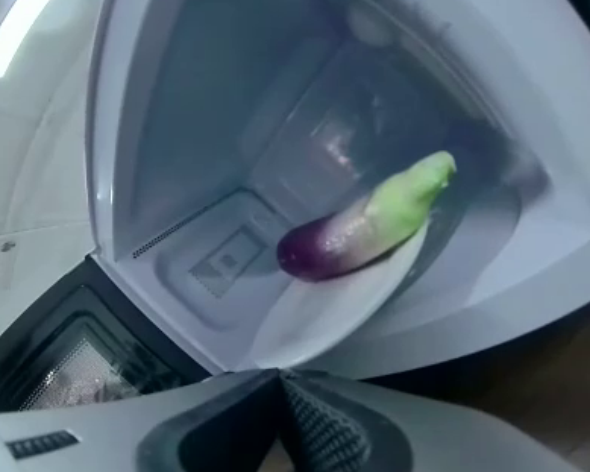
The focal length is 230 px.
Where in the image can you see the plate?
(323,304)

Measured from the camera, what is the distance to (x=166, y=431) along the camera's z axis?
45 mm

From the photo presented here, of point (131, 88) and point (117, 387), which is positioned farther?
point (117, 387)

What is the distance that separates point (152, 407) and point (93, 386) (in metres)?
0.20

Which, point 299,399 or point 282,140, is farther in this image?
point 282,140

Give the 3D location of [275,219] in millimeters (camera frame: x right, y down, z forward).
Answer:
(-34, -29, 395)

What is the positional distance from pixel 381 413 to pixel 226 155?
0.890 ft

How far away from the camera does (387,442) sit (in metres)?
0.05

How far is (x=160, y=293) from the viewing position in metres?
0.21

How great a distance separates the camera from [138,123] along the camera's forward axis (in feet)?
0.36

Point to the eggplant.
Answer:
(361, 228)

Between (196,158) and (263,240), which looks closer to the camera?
(196,158)

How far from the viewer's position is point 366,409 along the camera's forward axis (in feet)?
0.21

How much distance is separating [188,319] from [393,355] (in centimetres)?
19.5

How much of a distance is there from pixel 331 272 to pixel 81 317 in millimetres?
242

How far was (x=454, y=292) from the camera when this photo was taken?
0.09 metres

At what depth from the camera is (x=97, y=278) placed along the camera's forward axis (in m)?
0.19

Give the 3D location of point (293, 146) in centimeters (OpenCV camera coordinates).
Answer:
(-0.1, -13.6, 33.8)

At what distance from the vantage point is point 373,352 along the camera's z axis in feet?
0.38
